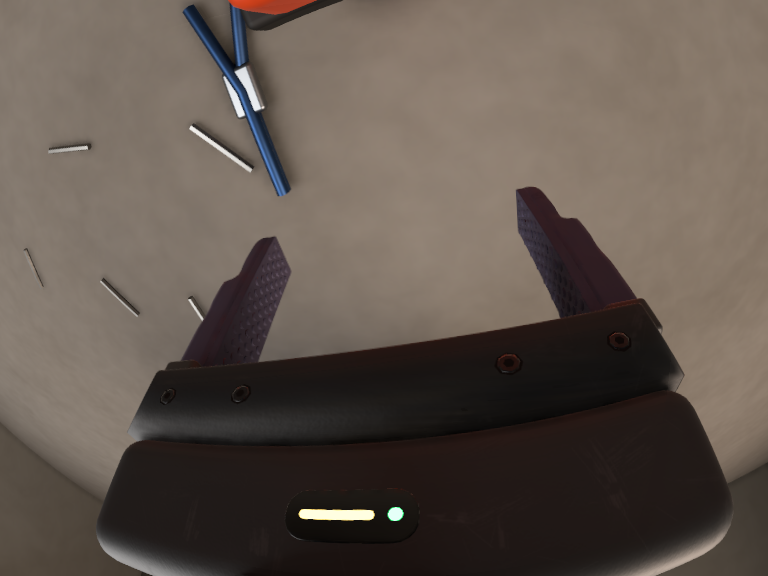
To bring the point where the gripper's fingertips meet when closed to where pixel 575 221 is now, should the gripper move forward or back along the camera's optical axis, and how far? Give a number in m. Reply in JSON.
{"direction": "back", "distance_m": 0.043}

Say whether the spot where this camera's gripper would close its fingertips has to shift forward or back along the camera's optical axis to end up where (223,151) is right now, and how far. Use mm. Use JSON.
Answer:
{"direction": "forward", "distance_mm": 238}

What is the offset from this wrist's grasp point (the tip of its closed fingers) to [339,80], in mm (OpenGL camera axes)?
(-52, 197, -197)

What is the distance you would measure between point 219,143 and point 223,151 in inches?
0.44

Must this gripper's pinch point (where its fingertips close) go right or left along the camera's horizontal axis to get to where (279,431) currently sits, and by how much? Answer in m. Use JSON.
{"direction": "left", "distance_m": 0.023}

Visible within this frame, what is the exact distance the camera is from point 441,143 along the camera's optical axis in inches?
15.31

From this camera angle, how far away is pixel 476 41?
314 millimetres

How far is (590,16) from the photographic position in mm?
279

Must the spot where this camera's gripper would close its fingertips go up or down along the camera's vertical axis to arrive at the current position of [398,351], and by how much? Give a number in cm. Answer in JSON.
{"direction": "down", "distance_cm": 3.5}

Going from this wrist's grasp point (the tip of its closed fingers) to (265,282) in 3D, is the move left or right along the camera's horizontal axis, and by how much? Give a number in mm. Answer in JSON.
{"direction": "left", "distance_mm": 51}

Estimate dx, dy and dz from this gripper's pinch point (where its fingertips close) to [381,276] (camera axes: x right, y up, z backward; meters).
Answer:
(-0.008, -0.008, -0.356)

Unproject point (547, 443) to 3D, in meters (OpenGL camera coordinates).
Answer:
(0.023, -0.022, -0.045)

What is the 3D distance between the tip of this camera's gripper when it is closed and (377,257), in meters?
0.34

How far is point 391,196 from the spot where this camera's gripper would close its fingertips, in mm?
295

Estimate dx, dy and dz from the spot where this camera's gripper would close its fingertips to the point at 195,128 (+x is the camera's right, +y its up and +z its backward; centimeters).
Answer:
(-22.8, 16.5, -21.8)

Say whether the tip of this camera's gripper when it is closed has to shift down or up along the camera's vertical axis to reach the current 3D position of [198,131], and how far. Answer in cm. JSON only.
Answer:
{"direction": "up", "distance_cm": 16.1}

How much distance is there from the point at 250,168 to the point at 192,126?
91mm

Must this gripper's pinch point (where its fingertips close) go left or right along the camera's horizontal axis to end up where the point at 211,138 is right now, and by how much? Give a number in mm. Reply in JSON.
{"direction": "left", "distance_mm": 209}

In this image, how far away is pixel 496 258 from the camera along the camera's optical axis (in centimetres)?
48.2
